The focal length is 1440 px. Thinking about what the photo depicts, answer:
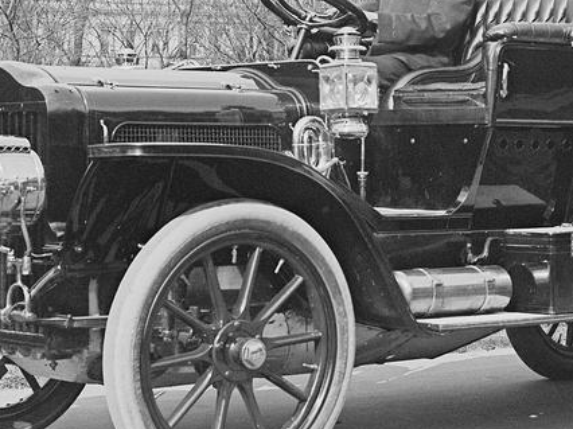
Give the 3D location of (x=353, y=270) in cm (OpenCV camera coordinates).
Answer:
(25, 21, 530)

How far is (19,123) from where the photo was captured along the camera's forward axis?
202 inches

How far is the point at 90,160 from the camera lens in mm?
4712

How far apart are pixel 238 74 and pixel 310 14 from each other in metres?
0.95

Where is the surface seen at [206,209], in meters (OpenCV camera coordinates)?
(-0.27, -0.02, 4.82)

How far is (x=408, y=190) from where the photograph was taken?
5.82 metres

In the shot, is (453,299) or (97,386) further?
(97,386)

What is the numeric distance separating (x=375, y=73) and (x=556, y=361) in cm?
255

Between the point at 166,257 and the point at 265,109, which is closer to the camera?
the point at 166,257

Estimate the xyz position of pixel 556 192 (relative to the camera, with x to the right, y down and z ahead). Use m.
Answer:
(1.13, -0.09, 5.99)

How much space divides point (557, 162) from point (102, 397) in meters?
2.55

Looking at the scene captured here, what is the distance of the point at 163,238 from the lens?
15.4 feet

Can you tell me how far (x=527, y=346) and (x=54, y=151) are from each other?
10.7ft

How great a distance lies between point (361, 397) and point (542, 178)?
1.68m

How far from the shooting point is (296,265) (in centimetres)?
500

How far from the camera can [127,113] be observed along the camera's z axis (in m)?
5.13

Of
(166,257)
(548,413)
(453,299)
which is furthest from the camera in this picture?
(548,413)

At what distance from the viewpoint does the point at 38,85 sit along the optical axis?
16.7ft

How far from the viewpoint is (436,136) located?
5732mm

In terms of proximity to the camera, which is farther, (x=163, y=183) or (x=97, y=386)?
(x=97, y=386)

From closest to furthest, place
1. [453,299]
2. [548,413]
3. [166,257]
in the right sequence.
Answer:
1. [166,257]
2. [453,299]
3. [548,413]

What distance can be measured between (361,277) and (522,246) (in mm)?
782

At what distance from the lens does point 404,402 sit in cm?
685
